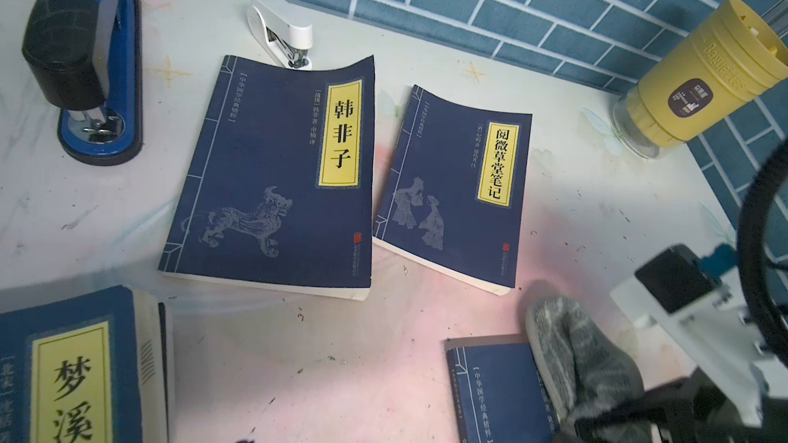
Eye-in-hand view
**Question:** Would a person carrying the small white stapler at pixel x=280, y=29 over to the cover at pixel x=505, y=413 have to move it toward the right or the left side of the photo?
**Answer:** right

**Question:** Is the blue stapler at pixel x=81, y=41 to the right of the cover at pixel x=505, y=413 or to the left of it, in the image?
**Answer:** left

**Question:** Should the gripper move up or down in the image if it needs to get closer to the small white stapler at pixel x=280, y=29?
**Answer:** up

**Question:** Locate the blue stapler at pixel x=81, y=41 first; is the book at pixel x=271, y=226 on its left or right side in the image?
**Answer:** right

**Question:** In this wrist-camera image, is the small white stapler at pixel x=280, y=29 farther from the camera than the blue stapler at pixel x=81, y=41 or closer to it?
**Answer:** farther

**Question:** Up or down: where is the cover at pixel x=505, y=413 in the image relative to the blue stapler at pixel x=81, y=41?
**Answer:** down

